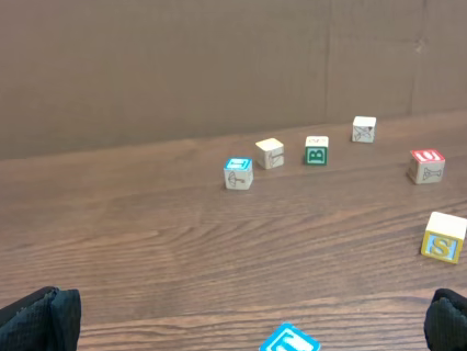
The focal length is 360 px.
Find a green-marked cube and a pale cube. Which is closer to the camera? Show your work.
Green-marked cube: pixel (316, 142), depth ≈ 49.4 cm
Pale cube: pixel (428, 162), depth ≈ 41.8 cm
Comparison: 41.8 < 49.4
Closer: pale cube
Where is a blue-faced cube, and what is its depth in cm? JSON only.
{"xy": [288, 350], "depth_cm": 22.8}
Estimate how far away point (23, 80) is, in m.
0.612
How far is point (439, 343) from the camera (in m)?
0.089
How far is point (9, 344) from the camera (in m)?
0.072
